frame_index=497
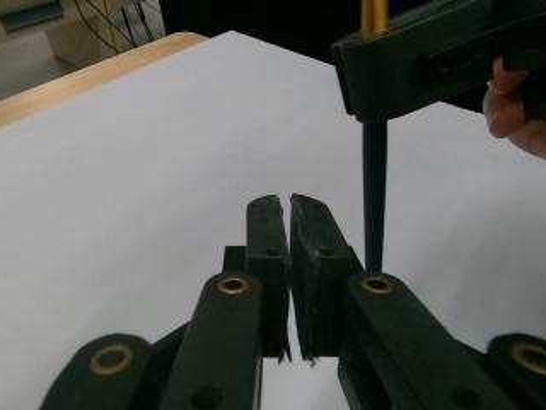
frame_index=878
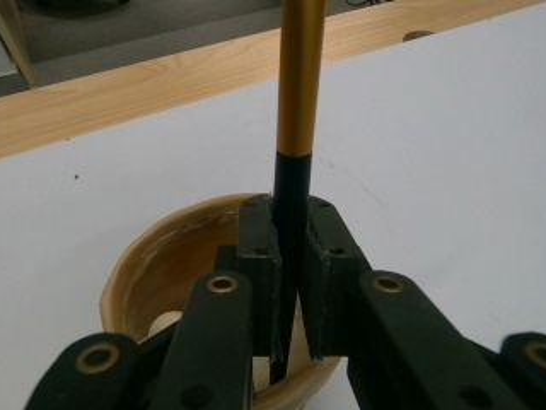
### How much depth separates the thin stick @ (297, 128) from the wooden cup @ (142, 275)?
2.8 cm

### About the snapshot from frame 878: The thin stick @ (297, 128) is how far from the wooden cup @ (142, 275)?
6.3 cm

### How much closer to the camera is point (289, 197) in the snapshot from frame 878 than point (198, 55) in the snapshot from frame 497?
38.8 cm

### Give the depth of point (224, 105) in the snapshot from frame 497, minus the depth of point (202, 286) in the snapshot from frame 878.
32.1 cm

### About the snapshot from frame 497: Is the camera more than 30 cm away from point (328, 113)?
yep

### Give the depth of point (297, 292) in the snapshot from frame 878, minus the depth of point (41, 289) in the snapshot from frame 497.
-13.0 cm

